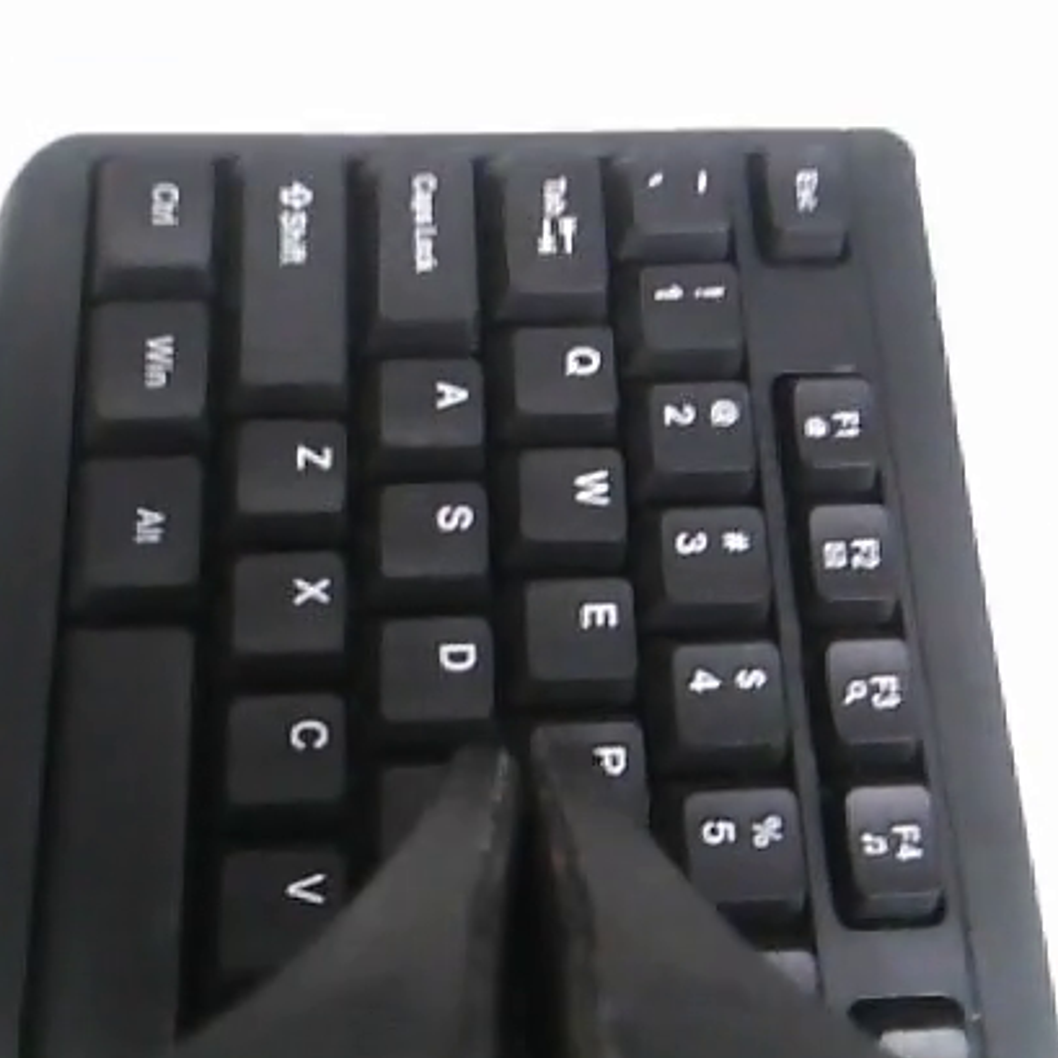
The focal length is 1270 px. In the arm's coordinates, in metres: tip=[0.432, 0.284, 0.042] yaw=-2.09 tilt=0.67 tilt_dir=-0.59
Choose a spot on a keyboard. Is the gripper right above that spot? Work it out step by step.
Keyboard: pixel (373, 456)
Going straight down, the gripper lands at: (483, 921)
Error right in the image ≈ -0.017 m
Error up in the image ≈ 0.060 m
Image right, in the arm's axes = (cos(yaw), sin(yaw)) = (cos(-2.09), sin(-2.09)) = (-0.496, -0.868)
Image up, in the arm's axes = (-sin(yaw), cos(yaw)) = (0.868, -0.496)
Move = error right × image right + error up × image up = -0.017 × (-0.496, -0.868) + 0.060 × (0.868, -0.496) = (0.061, -0.015) m
Target = tip + move = (0.432, 0.284) + (0.061, -0.015) = (0.493, 0.269) m
Distance to move = √(0.061² + (-0.015)²) = 0.063 m
Lined up (within 0.02 m)? 0.063 ≥ 0.02, so no
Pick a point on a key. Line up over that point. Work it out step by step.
Key: pixel (293, 197)
Going straight down, the gripper lands at: (483, 921)
Error right in the image ≈ -0.031 m
Error up in the image ≈ 0.101 m
Image right, in the arm's axes = (cos(yaw), sin(yaw)) = (cos(-2.09), sin(-2.09)) = (-0.496, -0.868)
Image up, in the arm's axes = (-sin(yaw), cos(yaw)) = (0.868, -0.496)
Move = error right × image right + error up × image up = -0.031 × (-0.496, -0.868) + 0.101 × (0.868, -0.496) = (0.103, -0.023) m
Target = tip + move = (0.432, 0.284) + (0.103, -0.023) = (0.535, 0.261) m
Distance to move = √(0.103² + (-0.023)²) = 0.106 m
Already lined up (within 0.02 m)? 0.106 ≥ 0.02, so no
